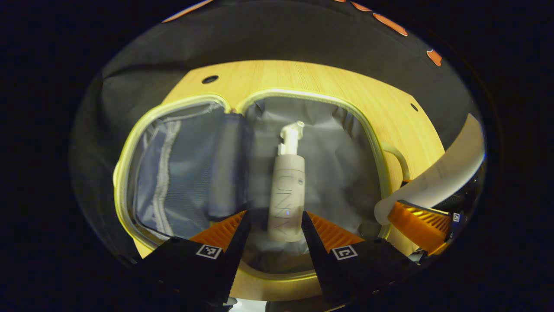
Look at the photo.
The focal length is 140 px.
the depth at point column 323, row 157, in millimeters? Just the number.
224
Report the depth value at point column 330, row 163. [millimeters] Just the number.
219
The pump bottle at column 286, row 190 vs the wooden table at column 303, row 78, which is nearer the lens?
pump bottle
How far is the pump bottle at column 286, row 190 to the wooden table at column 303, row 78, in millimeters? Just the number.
382
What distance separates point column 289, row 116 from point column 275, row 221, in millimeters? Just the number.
206
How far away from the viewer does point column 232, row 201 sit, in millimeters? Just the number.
140
